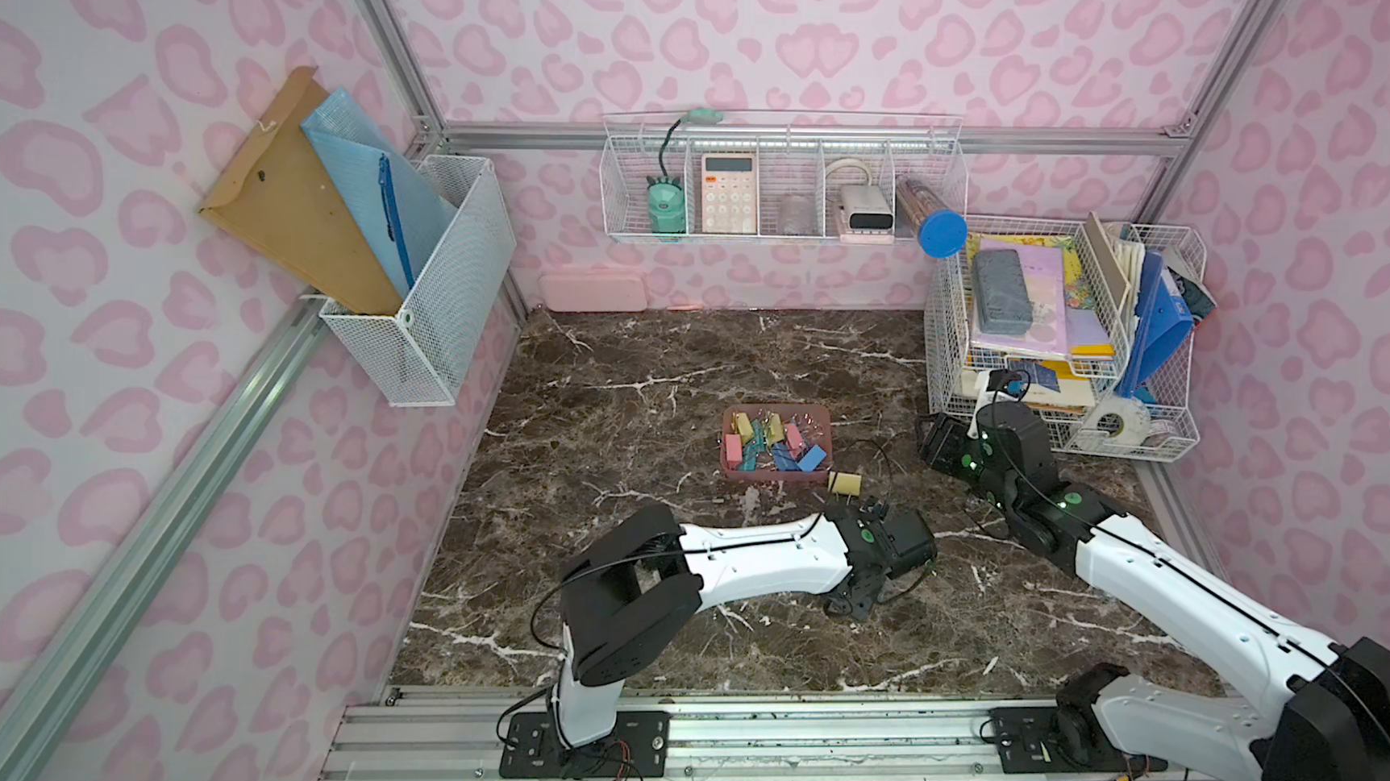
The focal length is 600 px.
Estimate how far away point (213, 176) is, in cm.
60.8
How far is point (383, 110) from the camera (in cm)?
86.0
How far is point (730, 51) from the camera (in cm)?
88.8
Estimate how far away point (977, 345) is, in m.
0.889
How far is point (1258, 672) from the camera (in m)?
0.433
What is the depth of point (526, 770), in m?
0.729
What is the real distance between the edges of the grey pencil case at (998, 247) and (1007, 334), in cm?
16.1
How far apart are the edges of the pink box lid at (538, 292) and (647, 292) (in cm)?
22.2
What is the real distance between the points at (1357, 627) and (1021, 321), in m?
0.535
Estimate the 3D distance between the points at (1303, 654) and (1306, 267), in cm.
60.3
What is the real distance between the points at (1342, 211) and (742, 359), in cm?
88.7
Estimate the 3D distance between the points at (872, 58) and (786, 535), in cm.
71.4
